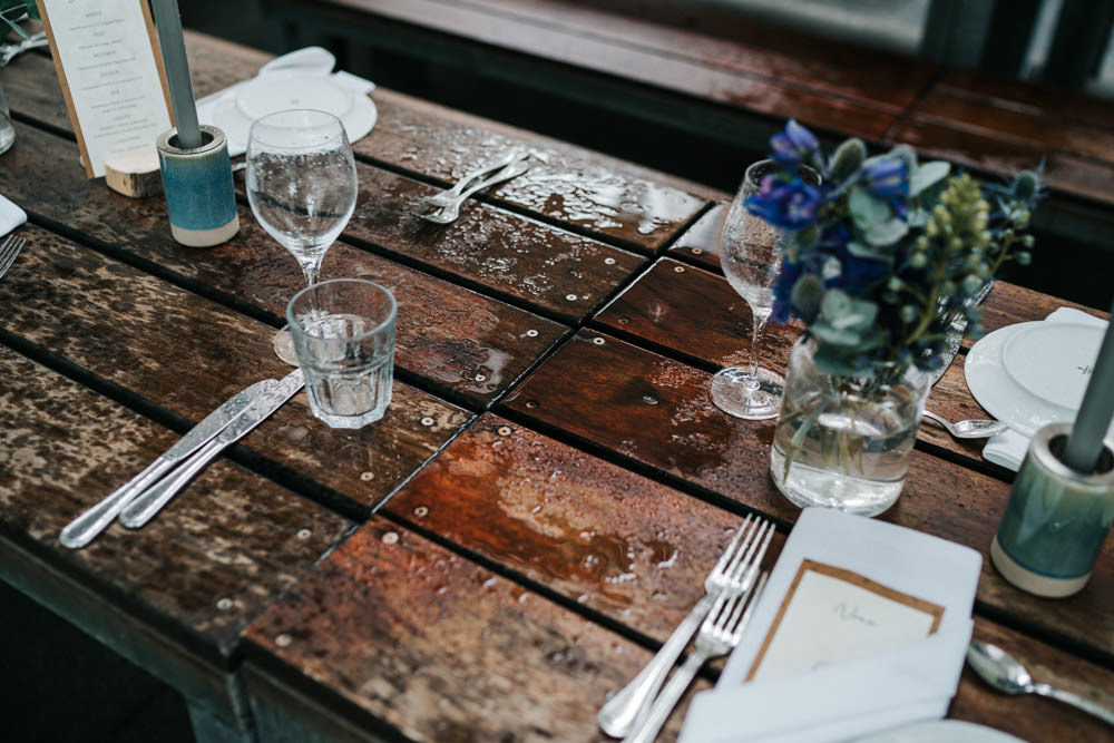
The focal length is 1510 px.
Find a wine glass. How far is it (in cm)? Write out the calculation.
Position in the image: (755, 287)
Endpoints: (746, 419), (760, 160)
Size in pixels = sqrt((760 - 746)^2 + (419 - 160)^2) = 259 px
Real size: about 18.1 cm
Depth = focal length * real size / size in pixels = 1510 * 18.1 / 259 = 105.5 cm
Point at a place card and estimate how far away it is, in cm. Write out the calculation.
Position in the image: (838, 622)
Endpoints: (764, 639), (940, 606)
Size in pixels = sqrt((940 - 764)^2 + (639 - 606)^2) = 179 px
Real size: about 11.0 cm
Depth = focal length * real size / size in pixels = 1510 * 11.0 / 179 = 92.8 cm
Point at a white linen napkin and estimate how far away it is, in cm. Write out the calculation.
Position in the image: (282, 69)
Endpoints: (197, 118), (335, 62)
Size in pixels = sqrt((335 - 197)^2 + (118 - 62)^2) = 149 px
Real size: about 15.1 cm
Depth = focal length * real size / size in pixels = 1510 * 15.1 / 149 = 153.0 cm
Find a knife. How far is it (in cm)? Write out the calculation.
Position in the image: (159, 466)
Endpoints: (64, 544), (271, 379)
Size in pixels = sqrt((271 - 64)^2 + (544 - 379)^2) = 265 px
Real size: about 17.6 cm
Depth = focal length * real size / size in pixels = 1510 * 17.6 / 265 = 100.3 cm
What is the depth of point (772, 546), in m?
0.981
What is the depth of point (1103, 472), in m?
0.916
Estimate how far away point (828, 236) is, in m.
0.880
